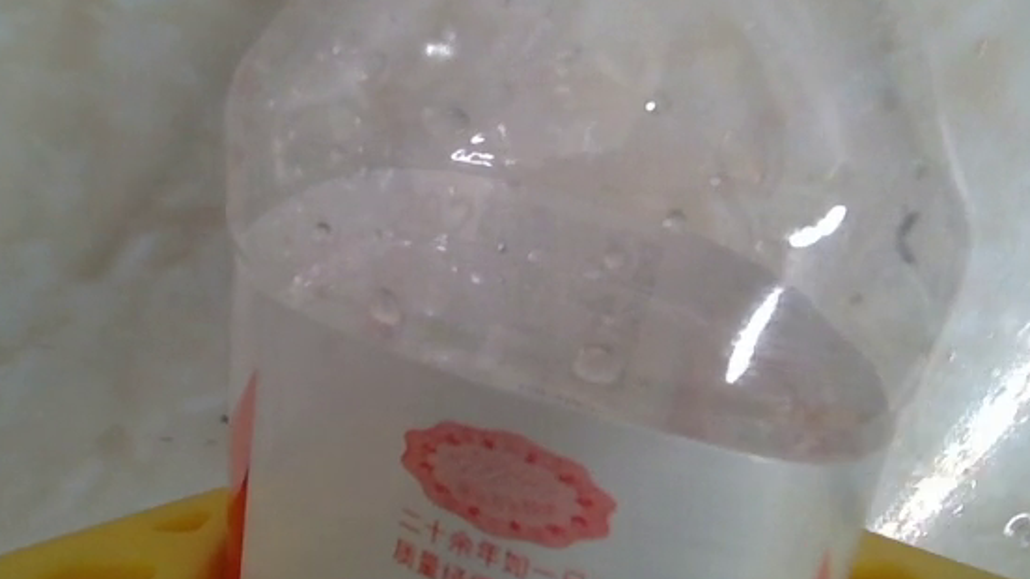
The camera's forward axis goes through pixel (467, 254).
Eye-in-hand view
**Question:** Camera-frame coordinates of the bottle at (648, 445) (x forward, y left, z up), in inches?
**Answer:** [1.9, -0.5, -0.5]

**Question:** How is the red label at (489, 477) positioned relative to the camera? Give its x, y, z in inches, where the axes are x forward, y left, z up.
**Answer:** [2.0, -0.1, -0.6]

